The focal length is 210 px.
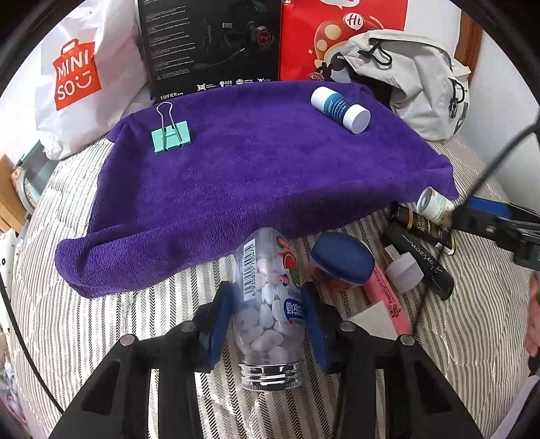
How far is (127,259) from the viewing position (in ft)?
0.325

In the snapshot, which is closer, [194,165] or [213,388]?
[213,388]

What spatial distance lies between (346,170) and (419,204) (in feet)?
0.260

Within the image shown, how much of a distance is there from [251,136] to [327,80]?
204 millimetres

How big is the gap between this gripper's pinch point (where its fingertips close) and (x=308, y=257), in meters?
0.035

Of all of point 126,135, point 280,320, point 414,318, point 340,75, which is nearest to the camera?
point 280,320

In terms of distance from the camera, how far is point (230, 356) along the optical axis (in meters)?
0.105

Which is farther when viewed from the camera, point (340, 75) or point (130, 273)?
point (340, 75)

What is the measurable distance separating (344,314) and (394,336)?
37 mm

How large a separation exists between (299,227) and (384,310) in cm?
7.4

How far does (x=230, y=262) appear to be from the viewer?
136mm

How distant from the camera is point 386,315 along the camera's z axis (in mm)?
95

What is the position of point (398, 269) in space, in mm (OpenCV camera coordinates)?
(87, 23, 116)

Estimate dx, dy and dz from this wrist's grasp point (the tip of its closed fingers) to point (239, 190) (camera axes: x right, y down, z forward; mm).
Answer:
(-22, -70, 32)

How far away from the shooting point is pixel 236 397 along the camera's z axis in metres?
0.091

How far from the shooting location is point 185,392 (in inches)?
1.77

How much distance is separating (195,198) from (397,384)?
172 mm

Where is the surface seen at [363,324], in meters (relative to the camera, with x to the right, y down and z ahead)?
(0.050, 0.046, 0.091)

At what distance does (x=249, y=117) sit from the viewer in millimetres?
224

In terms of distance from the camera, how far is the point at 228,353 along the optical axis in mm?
106

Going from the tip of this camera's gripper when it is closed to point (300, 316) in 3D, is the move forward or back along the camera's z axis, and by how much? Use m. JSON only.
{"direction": "back", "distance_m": 0.036}

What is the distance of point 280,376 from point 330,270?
5.8 cm

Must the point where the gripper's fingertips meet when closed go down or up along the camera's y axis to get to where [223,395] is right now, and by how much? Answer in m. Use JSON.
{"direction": "down", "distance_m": 0.059}

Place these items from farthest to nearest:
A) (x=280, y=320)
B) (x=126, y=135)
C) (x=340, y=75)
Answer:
(x=340, y=75) → (x=126, y=135) → (x=280, y=320)

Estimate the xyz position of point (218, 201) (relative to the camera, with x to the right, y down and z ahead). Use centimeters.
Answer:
(-3.7, -2.5, 15.7)

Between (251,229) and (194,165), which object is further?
(194,165)

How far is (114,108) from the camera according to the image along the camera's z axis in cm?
20.7
